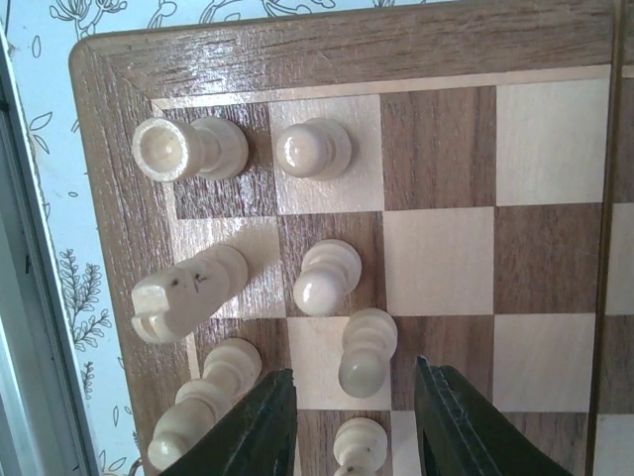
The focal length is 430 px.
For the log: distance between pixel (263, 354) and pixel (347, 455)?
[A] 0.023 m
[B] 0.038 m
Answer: [B] 0.038 m
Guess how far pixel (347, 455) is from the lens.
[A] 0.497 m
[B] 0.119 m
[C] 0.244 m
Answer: [B] 0.119 m
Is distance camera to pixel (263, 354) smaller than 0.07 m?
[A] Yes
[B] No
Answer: [B] No
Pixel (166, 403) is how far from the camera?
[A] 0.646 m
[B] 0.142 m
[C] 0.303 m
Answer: [B] 0.142 m
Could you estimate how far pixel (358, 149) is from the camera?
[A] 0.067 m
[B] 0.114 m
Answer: [B] 0.114 m
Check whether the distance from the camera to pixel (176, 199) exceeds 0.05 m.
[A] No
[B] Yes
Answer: [B] Yes
